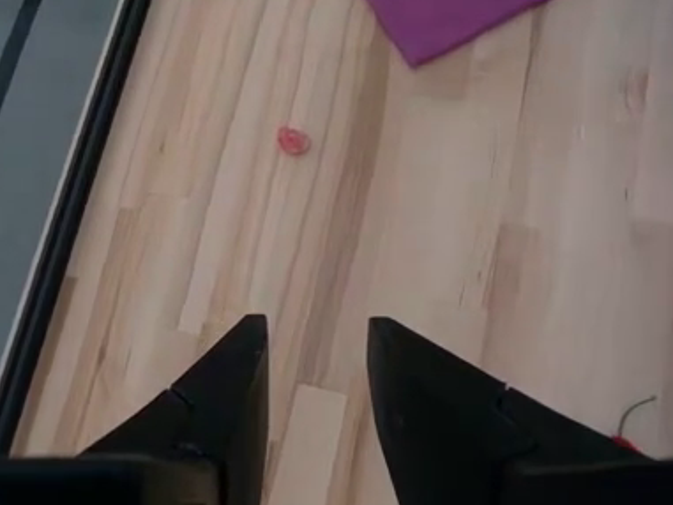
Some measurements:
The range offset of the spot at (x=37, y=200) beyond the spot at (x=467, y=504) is 145.2 centimetres.
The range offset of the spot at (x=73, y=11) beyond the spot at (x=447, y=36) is 114.9 centimetres.
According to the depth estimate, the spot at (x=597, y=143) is 49.0 centimetres from the camera.
